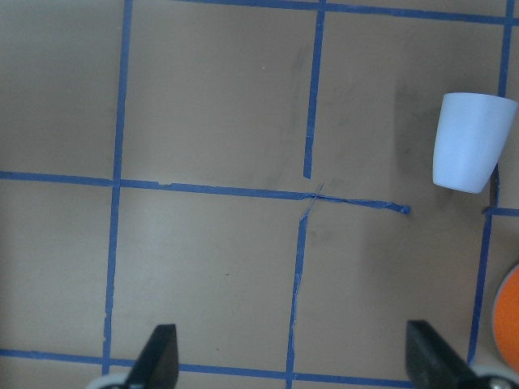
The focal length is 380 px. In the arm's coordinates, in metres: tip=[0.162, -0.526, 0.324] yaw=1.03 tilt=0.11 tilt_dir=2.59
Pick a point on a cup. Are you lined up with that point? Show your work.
Cup: at (474, 125)
Spot straight below the gripper: (272, 241)
Error right in the picture ≈ 0.223 m
Error up in the picture ≈ 0.132 m
Picture right, in the arm's axes = (cos(yaw), sin(yaw)) = (cos(1.03), sin(1.03)) = (0.515, 0.857)
Picture up, in the arm's axes = (-sin(yaw), cos(yaw)) = (-0.857, 0.515)
Move = error right × picture right + error up × picture up = 0.223 × (0.515, 0.857) + 0.132 × (-0.857, 0.515) = (0.002, 0.259) m
New position = tip + move = (0.162, -0.526) + (0.002, 0.259) = (0.164, -0.267) m
Distance to move = √(0.002² + 0.259²) = 0.259 m
Lined up (within 0.02 m)? 0.259 ≥ 0.02, so no
